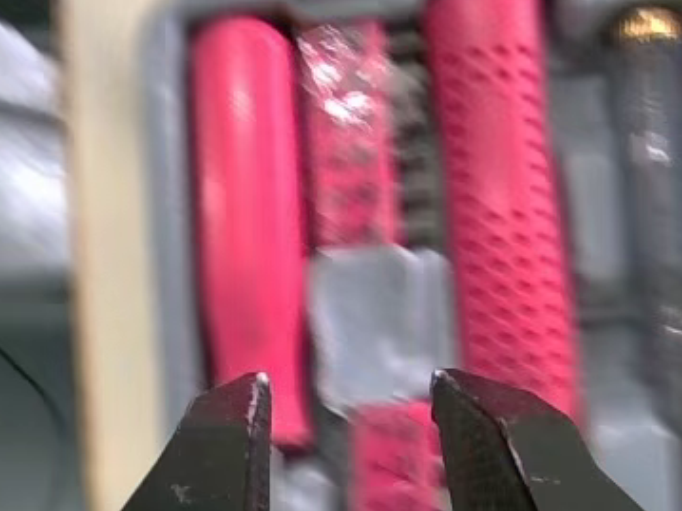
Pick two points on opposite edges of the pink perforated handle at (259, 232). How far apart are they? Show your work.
Physical span: about 2.2 cm
Edges: (196, 236), (300, 230)
Span in the image = sqrt((300 - 196)^2 + (236 - 230)^2) = 104 px
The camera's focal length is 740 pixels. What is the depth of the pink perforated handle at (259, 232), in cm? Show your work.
Distance from the camera = focal length * physical span / span in the image = 740 * 2.2 / 104 = 15.7 cm
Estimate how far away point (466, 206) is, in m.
0.15
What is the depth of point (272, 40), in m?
0.15
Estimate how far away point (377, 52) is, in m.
0.15
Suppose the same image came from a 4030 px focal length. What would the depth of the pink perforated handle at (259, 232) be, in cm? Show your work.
Distance from the camera = focal length * physical span / span in the image = 4030 * 2.2 / 104 = 85.2 cm
